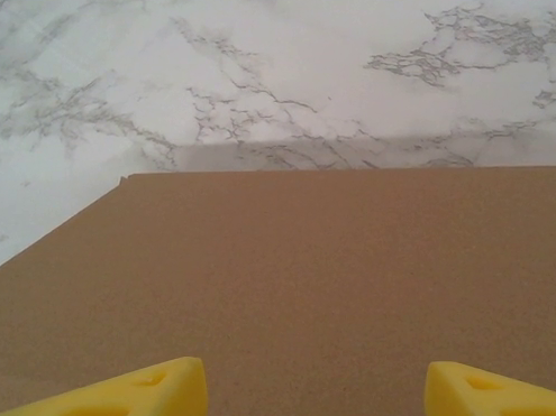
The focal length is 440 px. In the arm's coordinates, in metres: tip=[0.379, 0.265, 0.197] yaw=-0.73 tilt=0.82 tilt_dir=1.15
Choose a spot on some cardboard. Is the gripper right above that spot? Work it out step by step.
Cardboard: pixel (317, 288)
Going straight down, the gripper lands at: (372, 376)
Offset right in the picture ≈ -0.026 m
Offset up in the picture ≈ 0.033 m
Picture right, in the arm's axes = (cos(yaw), sin(yaw)) = (cos(-0.73), sin(-0.73)) = (0.745, -0.667)
Picture up, in the arm's axes = (-sin(yaw), cos(yaw)) = (0.667, 0.745)
Move = offset right × picture right + offset up × picture up = -0.026 × (0.745, -0.667) + 0.033 × (0.667, 0.745) = (0.003, 0.042) m
Target = tip + move = (0.379, 0.265) + (0.003, 0.042) = (0.382, 0.307) m
Length of the move = √(0.003² + 0.042²) = 0.042 m
Lined up (within 0.02 m)? 0.042 ≥ 0.02, so no
